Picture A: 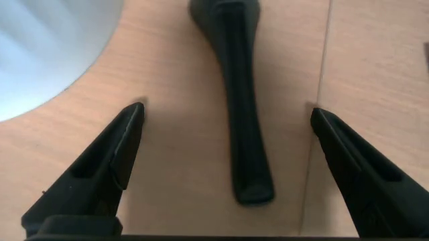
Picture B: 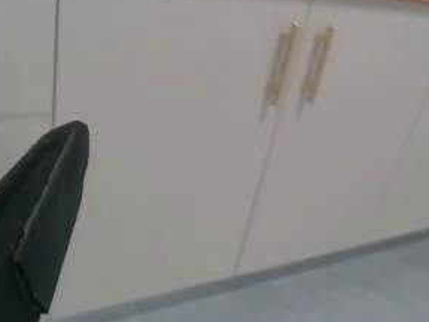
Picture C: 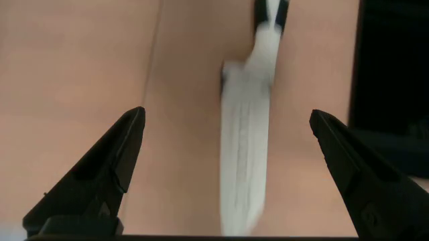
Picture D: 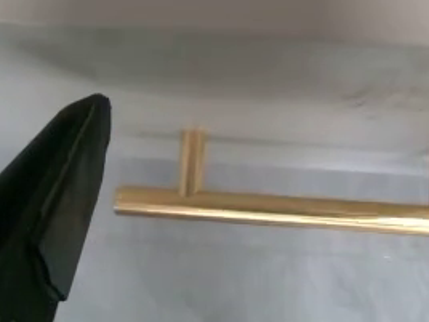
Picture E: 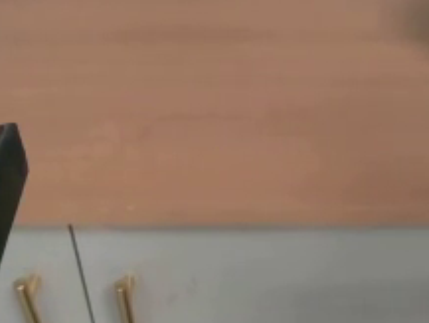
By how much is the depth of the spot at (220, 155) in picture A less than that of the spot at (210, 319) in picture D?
49.9cm

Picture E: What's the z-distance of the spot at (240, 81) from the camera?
approx. 59.6cm

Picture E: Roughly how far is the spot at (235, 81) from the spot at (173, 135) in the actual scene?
approx. 9.8cm

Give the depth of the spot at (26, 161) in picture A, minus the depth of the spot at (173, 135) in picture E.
-39.1cm

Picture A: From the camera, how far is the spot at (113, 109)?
approx. 14.4cm

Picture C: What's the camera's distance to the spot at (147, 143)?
approx. 21.4cm

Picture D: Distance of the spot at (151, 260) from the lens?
approx. 65.3cm

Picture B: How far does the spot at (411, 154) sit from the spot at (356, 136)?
approx. 24.6cm

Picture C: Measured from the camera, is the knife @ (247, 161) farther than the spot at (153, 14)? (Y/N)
N

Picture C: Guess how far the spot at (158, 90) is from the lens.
approx. 22.2cm

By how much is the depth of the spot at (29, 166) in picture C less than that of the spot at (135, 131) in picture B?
57.7cm

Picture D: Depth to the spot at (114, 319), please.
approx. 65.3cm

